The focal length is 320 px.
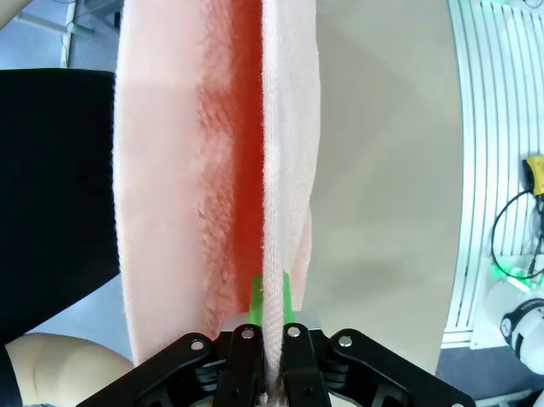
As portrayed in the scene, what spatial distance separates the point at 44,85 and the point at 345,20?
0.490 m

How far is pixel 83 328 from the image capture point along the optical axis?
6.107ft

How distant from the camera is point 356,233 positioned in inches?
20.52

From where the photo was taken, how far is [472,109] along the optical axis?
571mm

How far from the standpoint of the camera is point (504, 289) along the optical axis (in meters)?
0.565

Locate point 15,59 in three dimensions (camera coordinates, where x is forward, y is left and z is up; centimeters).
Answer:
(170.0, 194.7, 110.3)

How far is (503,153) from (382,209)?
35.0 cm

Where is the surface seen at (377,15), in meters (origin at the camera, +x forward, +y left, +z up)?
(0.459, -0.177, 0.318)

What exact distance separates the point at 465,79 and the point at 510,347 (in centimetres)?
57.2

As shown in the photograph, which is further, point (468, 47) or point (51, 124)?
point (468, 47)

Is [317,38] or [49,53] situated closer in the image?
[317,38]

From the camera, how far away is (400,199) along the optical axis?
1.634 ft

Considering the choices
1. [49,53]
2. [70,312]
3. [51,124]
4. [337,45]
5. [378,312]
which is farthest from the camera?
[70,312]

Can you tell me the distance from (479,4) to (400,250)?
0.594 m

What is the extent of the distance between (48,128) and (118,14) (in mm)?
1260

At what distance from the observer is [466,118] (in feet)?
1.894

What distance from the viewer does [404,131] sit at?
48.1cm

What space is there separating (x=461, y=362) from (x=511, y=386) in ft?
1.744

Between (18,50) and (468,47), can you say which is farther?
(18,50)

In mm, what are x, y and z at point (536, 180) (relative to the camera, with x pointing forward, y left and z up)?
(512, -555, 50)

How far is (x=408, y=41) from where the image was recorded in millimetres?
457

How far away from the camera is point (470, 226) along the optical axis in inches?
23.86

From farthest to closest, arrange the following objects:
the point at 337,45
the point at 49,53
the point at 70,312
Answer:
the point at 70,312 → the point at 49,53 → the point at 337,45
